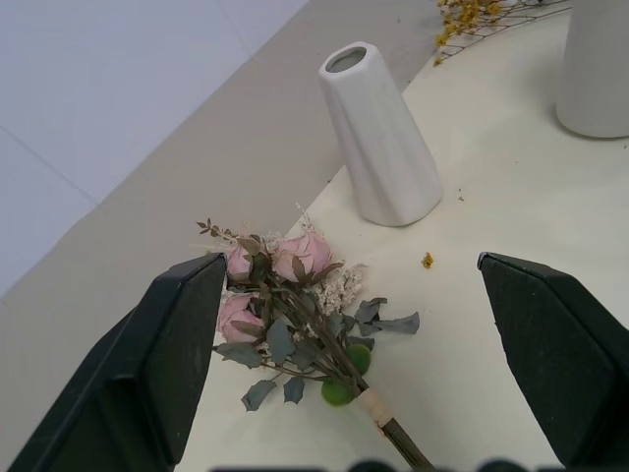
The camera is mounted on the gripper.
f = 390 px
I'd like to know which is nearer the camera: the point at (601,334) or the point at (53,136).

point at (601,334)

Which is nearer in depth, the point at (433,23) or the point at (515,347)?

point at (515,347)

Camera distance of the point at (345,351), in centimeters?

27.4

The point at (337,236) is it farther from camera than the point at (493,55)?

no

How much is the distance from the point at (53,136) to the point at (337,236), in centimeters?

45.1

